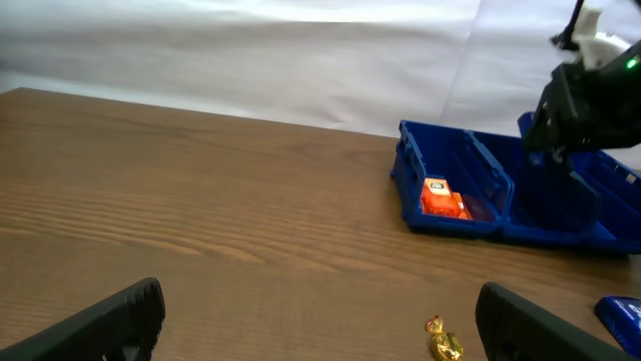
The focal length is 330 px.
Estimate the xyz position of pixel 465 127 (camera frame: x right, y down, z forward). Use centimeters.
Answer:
(27.4, -9.7, 58.3)

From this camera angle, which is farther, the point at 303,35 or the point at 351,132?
the point at 351,132

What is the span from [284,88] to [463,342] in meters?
0.461

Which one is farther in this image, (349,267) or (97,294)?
(349,267)

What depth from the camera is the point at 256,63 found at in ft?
1.825

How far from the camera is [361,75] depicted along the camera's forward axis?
54.9 centimetres

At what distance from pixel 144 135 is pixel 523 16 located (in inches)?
24.03

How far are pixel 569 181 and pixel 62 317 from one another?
528mm

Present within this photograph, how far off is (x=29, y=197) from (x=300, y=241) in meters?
0.309

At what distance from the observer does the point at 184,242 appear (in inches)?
13.09

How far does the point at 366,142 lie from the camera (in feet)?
1.929

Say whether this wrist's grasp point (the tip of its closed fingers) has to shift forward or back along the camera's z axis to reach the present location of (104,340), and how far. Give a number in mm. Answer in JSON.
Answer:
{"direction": "back", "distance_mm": 21}

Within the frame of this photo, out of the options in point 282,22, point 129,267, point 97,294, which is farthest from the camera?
point 282,22

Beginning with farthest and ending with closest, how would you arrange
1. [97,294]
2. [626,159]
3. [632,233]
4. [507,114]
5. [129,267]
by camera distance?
[626,159]
[507,114]
[632,233]
[129,267]
[97,294]

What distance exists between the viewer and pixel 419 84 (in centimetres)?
54.7

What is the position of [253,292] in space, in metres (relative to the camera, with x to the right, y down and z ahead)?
(-0.053, 0.099, 0.291)

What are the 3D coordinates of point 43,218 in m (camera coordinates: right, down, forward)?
(-0.282, 0.038, 0.336)

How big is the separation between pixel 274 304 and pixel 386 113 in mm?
408

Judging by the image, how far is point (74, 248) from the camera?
1.010ft

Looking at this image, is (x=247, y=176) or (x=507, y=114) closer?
(x=247, y=176)

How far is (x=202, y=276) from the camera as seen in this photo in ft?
0.982

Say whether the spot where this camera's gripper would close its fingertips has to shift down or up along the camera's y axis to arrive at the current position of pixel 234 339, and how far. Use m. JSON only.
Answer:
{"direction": "down", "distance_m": 0.087}

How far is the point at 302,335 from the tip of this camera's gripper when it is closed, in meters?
0.187

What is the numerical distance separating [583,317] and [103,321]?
398 mm

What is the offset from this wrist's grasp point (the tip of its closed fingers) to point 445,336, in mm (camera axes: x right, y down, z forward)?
(108, 91, 168)

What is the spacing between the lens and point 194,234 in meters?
0.344

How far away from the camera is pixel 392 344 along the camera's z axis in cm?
26.3
